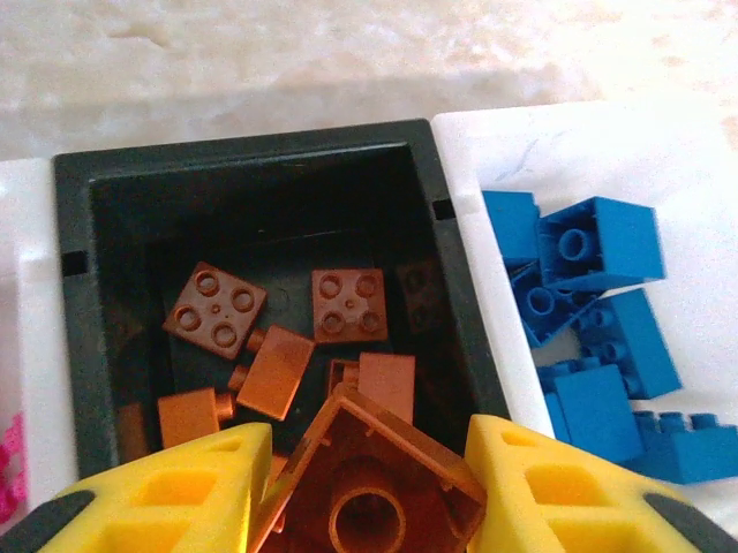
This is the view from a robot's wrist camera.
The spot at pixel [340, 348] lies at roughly 7.8 in from the camera.
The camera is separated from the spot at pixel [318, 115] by 9.4 in.
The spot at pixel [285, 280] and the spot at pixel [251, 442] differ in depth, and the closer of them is the spot at pixel [251, 442].
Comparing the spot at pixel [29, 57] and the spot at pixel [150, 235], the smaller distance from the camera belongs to the spot at pixel [150, 235].
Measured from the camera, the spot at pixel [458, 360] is 5.6 in away.
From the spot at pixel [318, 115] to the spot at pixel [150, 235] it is 4.4 in.
